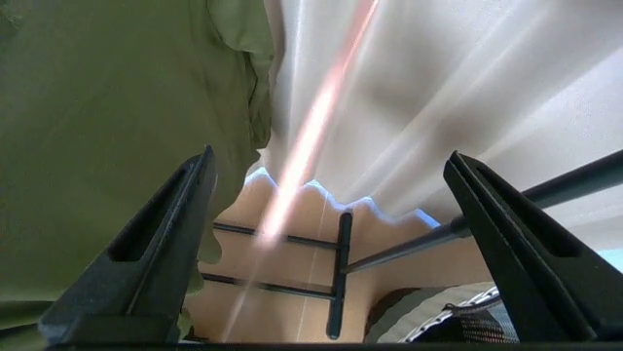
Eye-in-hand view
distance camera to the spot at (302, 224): 1.056 meters
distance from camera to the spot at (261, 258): 1.010 meters
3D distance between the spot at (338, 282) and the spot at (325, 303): 0.077 meters
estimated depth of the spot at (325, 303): 1.001 meters
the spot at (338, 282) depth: 1.016 meters
